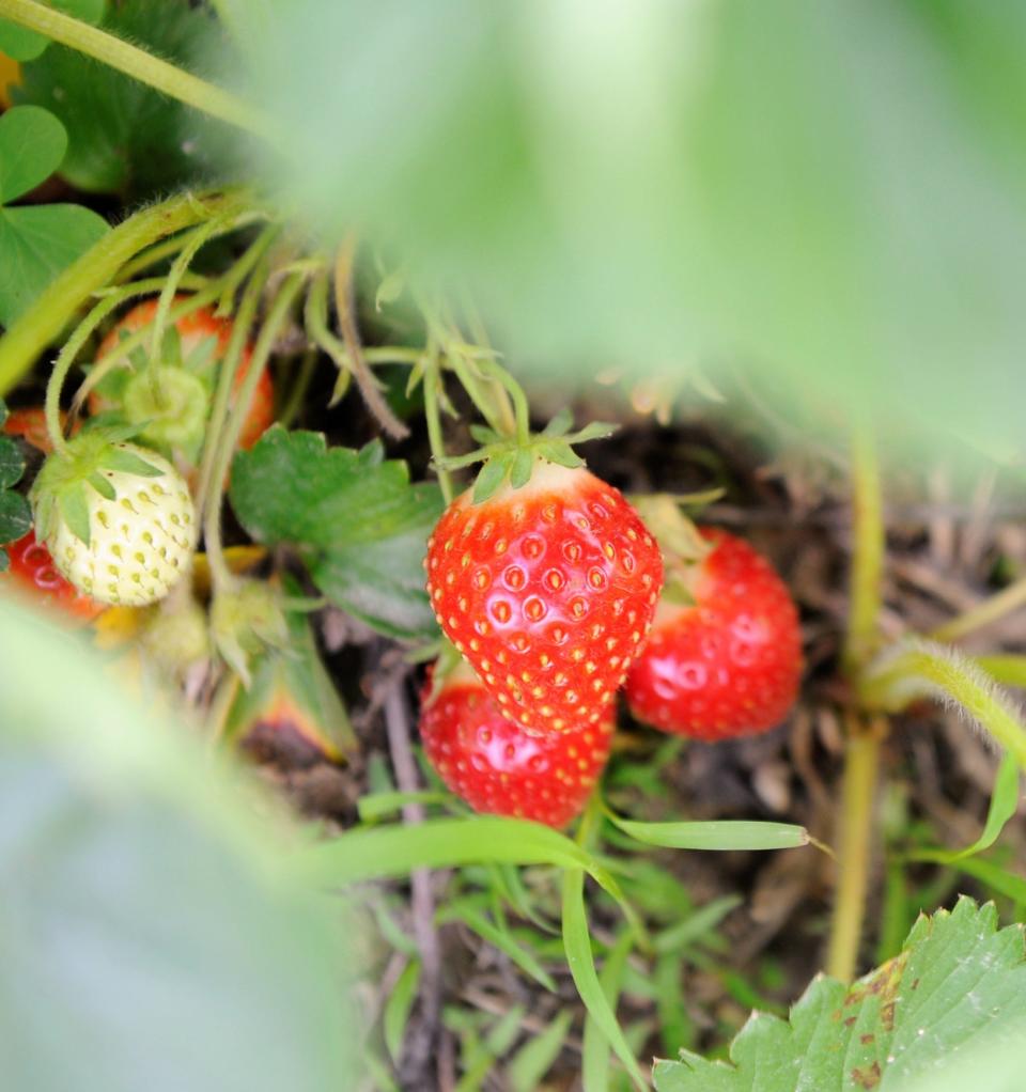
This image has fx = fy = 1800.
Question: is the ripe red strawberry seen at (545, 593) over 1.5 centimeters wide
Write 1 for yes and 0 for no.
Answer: 1

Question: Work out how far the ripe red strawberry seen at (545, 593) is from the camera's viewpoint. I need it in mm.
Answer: 211 millimeters, roughly.

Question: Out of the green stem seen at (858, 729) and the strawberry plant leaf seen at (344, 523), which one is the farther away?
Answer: That's the green stem.

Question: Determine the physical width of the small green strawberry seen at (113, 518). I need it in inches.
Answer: Maybe 0.7 inches.

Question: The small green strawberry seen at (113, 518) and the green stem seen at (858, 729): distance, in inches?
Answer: The distance is about 5.0 inches.

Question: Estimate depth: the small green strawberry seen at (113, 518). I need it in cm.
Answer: It's about 21.0 centimeters away.

